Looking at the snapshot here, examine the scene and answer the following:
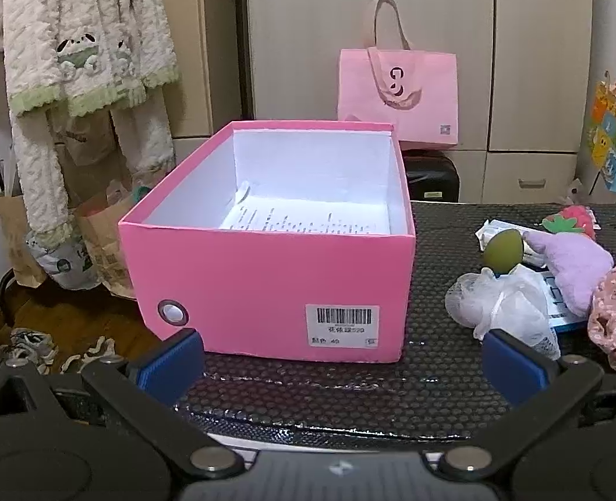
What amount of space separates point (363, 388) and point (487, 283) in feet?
0.41

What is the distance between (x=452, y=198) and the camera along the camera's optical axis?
105.4cm

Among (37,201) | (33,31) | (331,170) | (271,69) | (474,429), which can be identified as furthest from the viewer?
(271,69)

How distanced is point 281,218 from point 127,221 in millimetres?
246

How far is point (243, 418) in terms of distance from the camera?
0.27 meters

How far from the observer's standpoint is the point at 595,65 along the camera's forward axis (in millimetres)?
1048

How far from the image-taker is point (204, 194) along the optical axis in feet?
1.46

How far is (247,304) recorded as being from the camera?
0.975ft

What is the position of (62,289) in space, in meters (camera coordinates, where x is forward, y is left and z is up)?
(1.510, 0.966, -0.161)

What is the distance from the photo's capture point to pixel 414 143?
1.06 metres

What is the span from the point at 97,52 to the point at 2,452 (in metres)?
1.07

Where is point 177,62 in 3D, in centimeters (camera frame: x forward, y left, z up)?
(122.6, 41.5, 58.1)

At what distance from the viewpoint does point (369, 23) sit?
105.0cm

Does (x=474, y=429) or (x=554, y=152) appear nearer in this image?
(x=474, y=429)

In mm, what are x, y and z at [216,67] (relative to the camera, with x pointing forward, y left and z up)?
(1291, 302, 582)

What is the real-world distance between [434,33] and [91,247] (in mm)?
1141

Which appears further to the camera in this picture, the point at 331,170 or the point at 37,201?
the point at 37,201

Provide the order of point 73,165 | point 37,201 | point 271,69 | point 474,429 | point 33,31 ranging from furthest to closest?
1. point 73,165
2. point 271,69
3. point 37,201
4. point 33,31
5. point 474,429

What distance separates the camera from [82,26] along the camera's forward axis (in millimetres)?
818

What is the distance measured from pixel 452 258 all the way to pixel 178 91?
113.1 cm

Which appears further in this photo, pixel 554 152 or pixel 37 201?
pixel 554 152

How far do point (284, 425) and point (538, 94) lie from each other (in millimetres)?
1249

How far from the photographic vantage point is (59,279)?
1.23 metres
